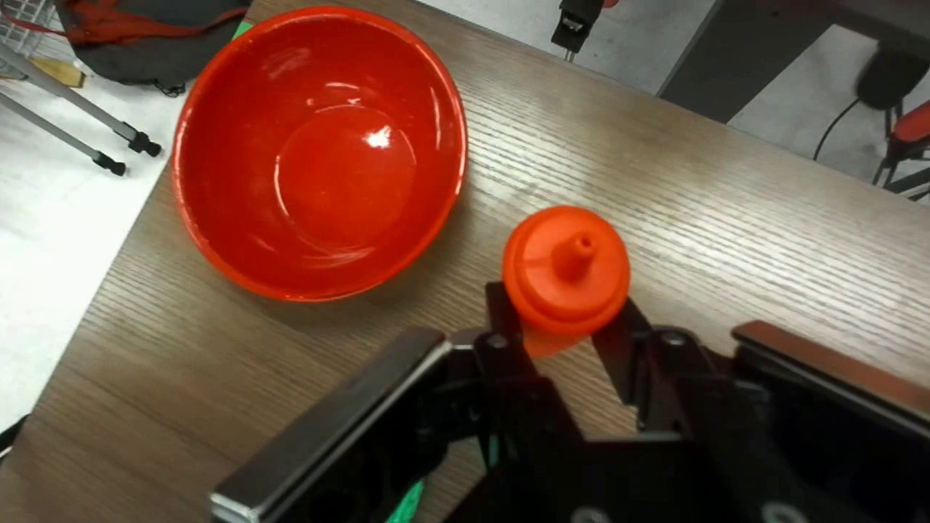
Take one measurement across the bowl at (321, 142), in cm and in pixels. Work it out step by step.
Real span ≈ 15.9 cm
Edges: (174, 153), (466, 153)
Apparent span = 466 − 174 = 292 px
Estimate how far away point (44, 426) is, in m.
0.345
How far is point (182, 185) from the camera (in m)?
0.287
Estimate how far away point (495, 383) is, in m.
0.107
